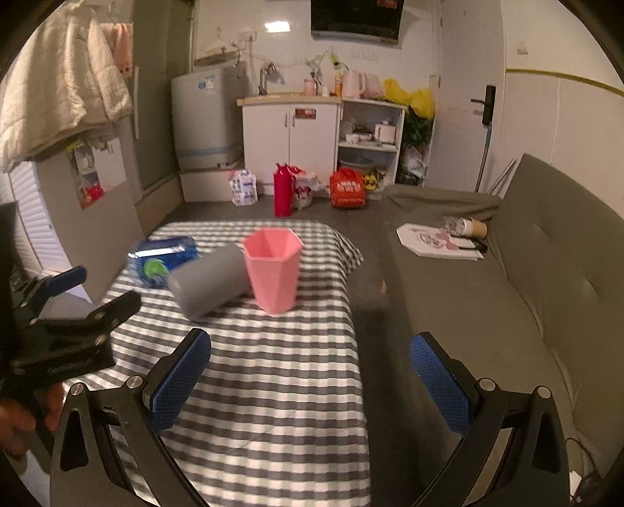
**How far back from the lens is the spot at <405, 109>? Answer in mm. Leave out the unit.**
1435

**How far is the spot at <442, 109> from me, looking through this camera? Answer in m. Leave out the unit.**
1.394

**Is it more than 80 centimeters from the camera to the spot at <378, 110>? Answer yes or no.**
yes

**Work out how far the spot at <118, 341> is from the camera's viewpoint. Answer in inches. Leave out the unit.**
9.3

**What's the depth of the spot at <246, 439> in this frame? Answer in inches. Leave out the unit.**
6.8

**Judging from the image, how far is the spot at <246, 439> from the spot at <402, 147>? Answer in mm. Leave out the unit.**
2069

